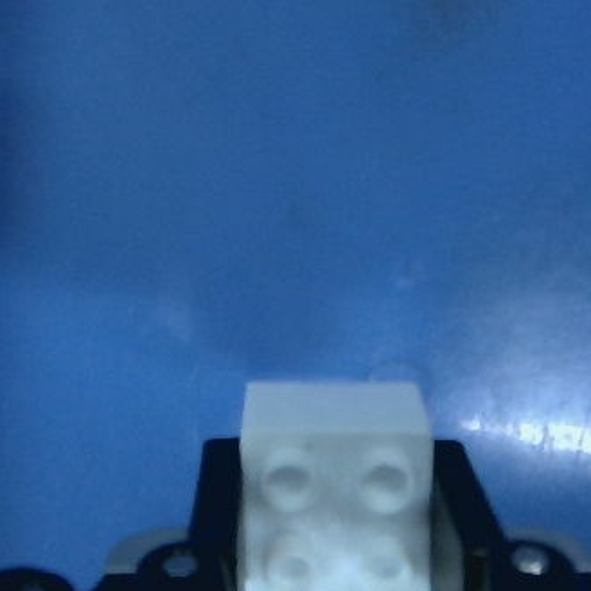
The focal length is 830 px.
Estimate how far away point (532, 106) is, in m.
0.198
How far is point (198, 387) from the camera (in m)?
0.207
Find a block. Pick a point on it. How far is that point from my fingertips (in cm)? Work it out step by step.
Where the fingertips would meet: at (340, 483), depth ≈ 16.0 cm
Block: at (333, 451), depth ≈ 13.6 cm
Ahead = object depth - fingertip depth = 13.6 - 16.0 = -2.4 cm
Right of the fingertips ≈ -0.3 cm
Down from the fingertips ≈ -1.4 cm
Straight-line distance = √(ahead² + right² + down²) = √((-2.4)² + (-0.3)² + (-1.4)²) = 2.8 cm
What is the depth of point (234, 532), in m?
0.130
